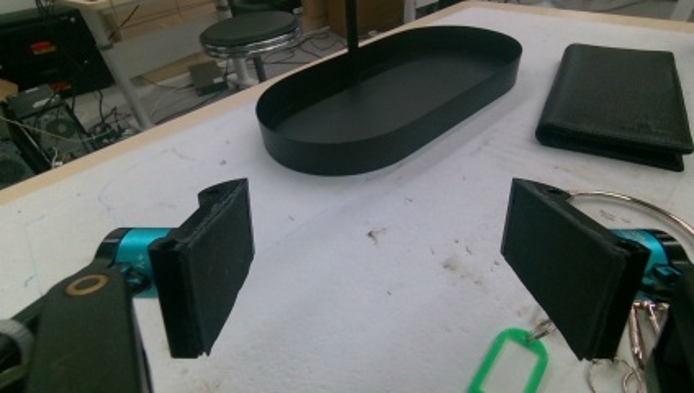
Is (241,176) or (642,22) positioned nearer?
(241,176)

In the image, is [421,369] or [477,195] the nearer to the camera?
[421,369]

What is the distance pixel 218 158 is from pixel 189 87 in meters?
2.052

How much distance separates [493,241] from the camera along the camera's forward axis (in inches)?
8.29

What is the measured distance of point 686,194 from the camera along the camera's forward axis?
8.85 inches

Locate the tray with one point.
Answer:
(385, 123)

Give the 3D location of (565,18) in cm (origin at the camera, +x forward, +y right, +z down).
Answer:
(50.8, 31.5, -25.7)

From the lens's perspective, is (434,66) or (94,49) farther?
(94,49)

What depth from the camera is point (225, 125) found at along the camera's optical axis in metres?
0.358

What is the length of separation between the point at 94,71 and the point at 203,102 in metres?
0.846

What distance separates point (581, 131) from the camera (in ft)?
0.855

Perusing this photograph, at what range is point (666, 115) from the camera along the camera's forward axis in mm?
266

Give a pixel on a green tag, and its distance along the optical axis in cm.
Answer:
[513,365], 15.6 cm

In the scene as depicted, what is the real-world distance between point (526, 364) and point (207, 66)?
2.356m

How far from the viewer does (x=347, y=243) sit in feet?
0.726

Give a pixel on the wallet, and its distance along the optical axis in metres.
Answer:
(619,105), 0.282 metres

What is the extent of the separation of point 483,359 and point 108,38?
5.673 ft

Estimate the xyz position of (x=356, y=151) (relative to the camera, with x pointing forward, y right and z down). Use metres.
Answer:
(0.259, 0.006, -0.033)

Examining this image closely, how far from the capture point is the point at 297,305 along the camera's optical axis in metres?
0.191

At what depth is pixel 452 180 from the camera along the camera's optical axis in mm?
257
